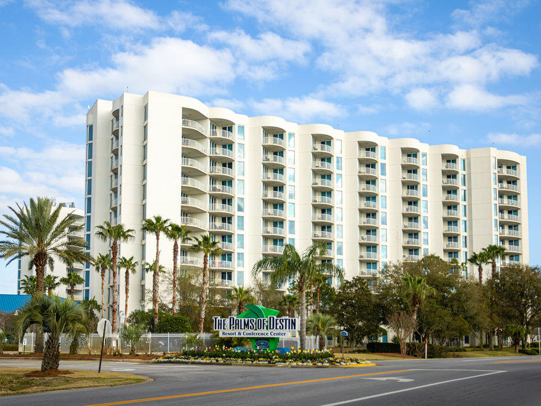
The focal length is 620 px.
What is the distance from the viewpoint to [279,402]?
52.2ft

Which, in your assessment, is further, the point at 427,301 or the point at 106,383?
the point at 427,301

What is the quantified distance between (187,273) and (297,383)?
54473 millimetres

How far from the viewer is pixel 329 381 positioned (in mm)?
21964

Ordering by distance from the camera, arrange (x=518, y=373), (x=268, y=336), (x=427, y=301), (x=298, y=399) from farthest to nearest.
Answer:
(x=427, y=301), (x=268, y=336), (x=518, y=373), (x=298, y=399)

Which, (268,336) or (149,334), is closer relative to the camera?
(268,336)

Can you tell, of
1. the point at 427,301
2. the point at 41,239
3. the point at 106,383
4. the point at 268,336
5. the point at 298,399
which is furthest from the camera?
the point at 427,301

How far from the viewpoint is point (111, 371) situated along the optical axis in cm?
2925

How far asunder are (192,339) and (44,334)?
42.4ft

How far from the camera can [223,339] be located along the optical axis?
44.3 metres

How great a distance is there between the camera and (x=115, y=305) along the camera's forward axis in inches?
2557

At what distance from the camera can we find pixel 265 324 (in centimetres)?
3945

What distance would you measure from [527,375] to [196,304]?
4833 centimetres

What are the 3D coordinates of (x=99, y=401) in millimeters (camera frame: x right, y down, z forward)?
(-4532, 5260, 16509)

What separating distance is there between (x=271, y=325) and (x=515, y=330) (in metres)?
45.9

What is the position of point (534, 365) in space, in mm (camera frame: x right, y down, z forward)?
(15456, 9507, 36028)

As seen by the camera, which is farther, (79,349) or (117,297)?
(117,297)

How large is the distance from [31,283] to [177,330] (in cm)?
2551

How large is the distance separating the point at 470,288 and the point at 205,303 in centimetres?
3005

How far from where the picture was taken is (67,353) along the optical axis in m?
50.8

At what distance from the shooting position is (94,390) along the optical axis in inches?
782

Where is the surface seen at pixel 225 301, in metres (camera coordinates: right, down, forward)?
(-5.38, 11.93, 75.05)

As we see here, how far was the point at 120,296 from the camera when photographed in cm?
7698
